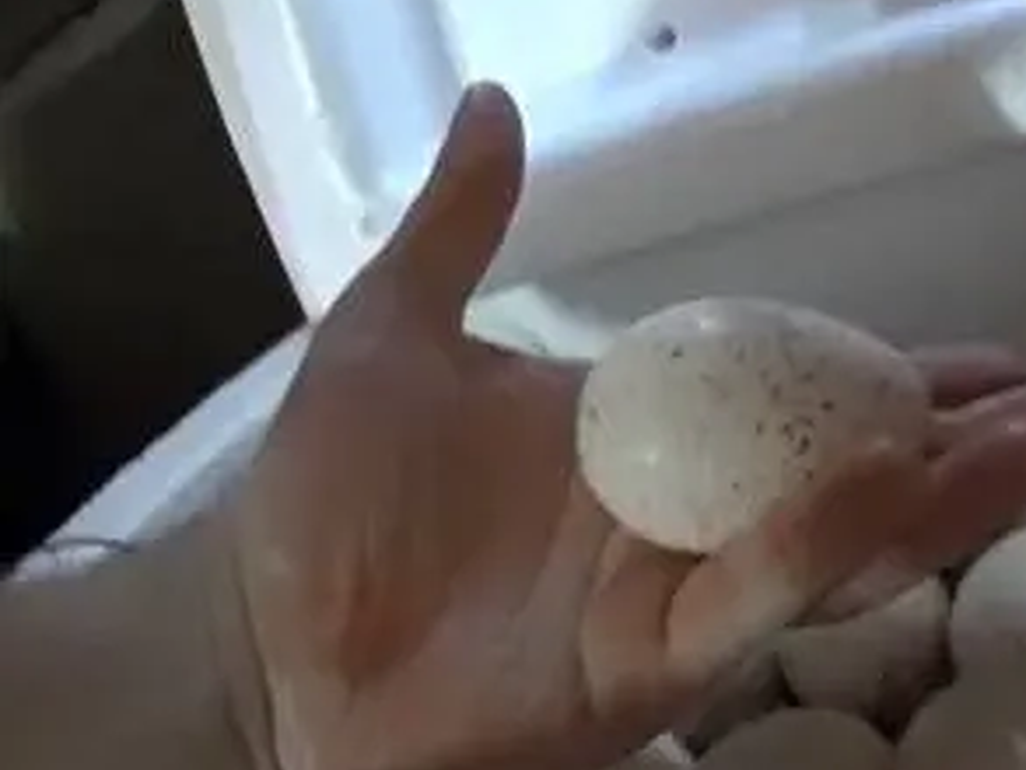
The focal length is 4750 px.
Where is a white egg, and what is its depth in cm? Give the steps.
Location: (733, 414)
Opposite edges: (579, 456), (915, 369)
Apparent size = √((915 − 579)² + (456 − 369)²) = 347 px
True size ≈ 6.4 cm
Depth = focal length × true size / apparent size = 4750 × 6.4 / 347 = 87.6 cm
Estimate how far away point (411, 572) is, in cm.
87.3
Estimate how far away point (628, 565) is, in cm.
86.7
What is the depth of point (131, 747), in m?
0.884
